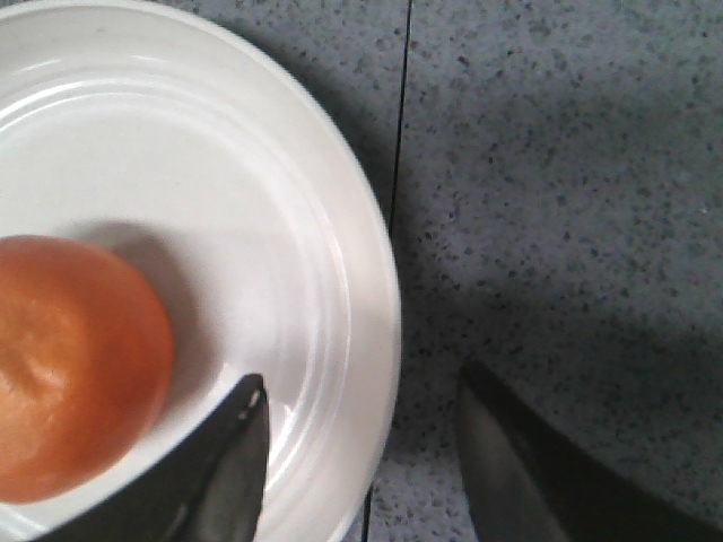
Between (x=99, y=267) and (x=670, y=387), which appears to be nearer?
(x=99, y=267)

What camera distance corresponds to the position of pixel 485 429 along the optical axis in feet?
0.30

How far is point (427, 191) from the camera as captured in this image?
18.5cm

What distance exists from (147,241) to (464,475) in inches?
5.34

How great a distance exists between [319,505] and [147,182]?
0.393 ft

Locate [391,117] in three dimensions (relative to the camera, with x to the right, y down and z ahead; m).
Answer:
(0.011, -0.047, 0.188)

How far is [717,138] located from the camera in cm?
17.7

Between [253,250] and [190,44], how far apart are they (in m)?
0.07

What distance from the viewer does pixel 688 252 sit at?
0.18m

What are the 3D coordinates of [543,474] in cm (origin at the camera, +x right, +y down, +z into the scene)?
(2.4, 2.8, 7.4)

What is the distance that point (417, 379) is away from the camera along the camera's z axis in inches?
7.18

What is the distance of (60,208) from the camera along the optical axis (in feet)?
0.65

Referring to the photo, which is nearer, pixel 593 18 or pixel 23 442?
pixel 23 442

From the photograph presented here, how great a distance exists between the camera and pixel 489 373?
0.11 m

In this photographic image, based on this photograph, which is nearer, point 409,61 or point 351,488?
point 351,488

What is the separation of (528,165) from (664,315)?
0.06m

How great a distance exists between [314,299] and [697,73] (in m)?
0.14

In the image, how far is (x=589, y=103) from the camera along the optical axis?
18.2 cm

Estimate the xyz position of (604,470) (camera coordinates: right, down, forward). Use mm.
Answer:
(33, 28, 75)

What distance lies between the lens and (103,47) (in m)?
0.18
